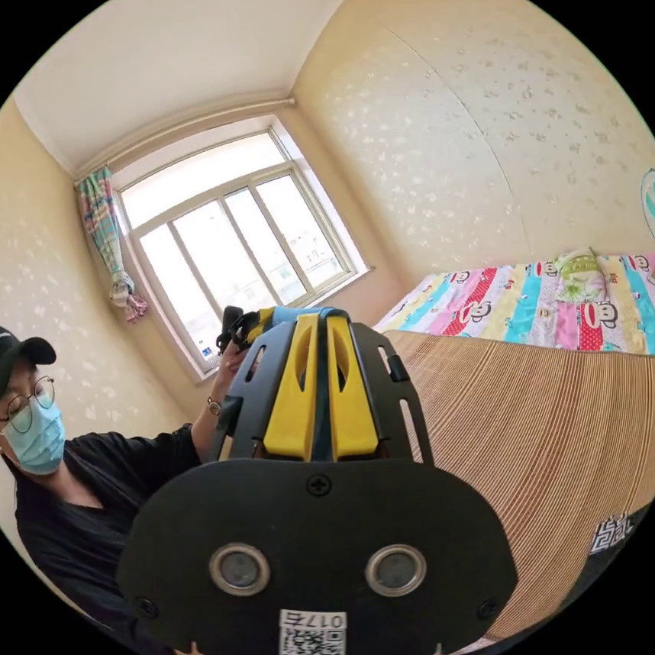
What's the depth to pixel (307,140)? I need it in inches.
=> 77.9 in
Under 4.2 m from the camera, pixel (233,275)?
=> yes
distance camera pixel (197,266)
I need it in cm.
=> 187.0 cm
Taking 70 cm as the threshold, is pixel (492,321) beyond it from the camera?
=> yes
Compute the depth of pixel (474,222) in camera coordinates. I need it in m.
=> 1.349 m
